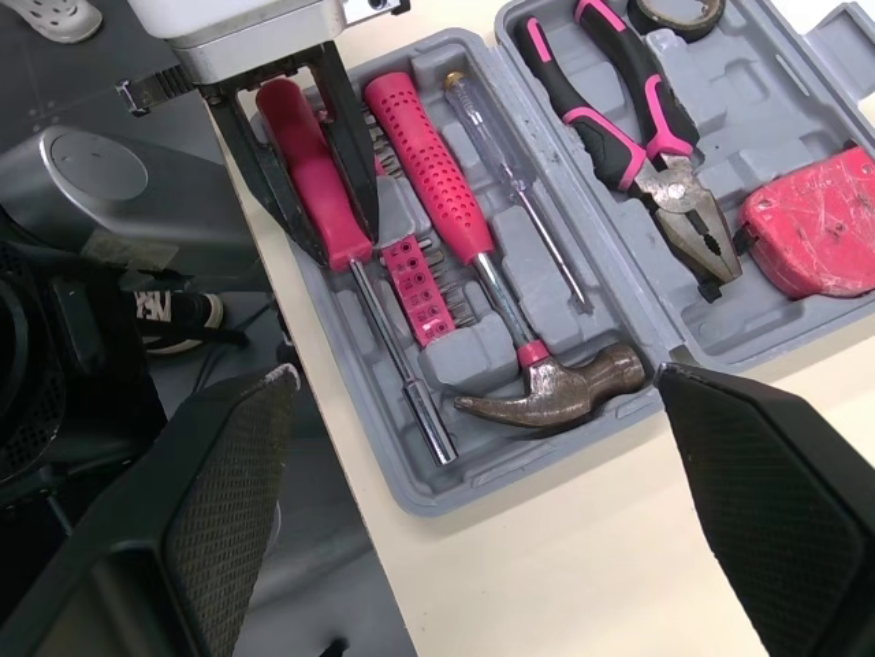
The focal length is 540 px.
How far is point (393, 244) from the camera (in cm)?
23.2
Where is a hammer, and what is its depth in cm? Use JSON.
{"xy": [561, 397], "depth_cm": 21.0}
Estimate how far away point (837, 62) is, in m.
0.23
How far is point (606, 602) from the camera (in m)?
0.21
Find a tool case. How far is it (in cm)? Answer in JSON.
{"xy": [770, 95], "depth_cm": 24.5}
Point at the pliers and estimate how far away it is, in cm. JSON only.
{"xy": [654, 174], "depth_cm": 23.2}
